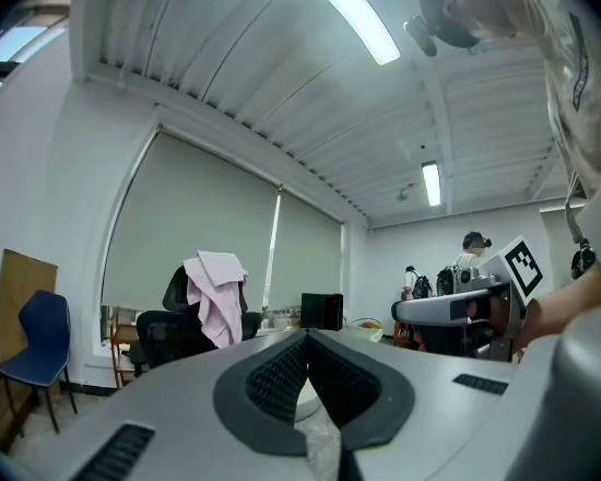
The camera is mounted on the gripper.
Prompt: What is the range offset of pixel (295, 242) behind the pink garment near (215, 294), in metres? Leave out the unit.
Response: 2.05

Prompt: What is the range offset of pixel (399, 327) behind pixel (230, 147), in metres? Leave out the unit.
Response: 0.79

Prompt: What is the range offset of pixel (354, 192) behind pixel (163, 206), in metres? Leave out the unit.
Response: 1.69

Prompt: What is the range offset of pixel (400, 342) behind pixel (183, 232), in metres? Leave out the unit.
Response: 0.95

Prompt: Say how far pixel (230, 147) is from the pink garment near (215, 294). In metres, please. Leave out the unit.
Response: 1.90

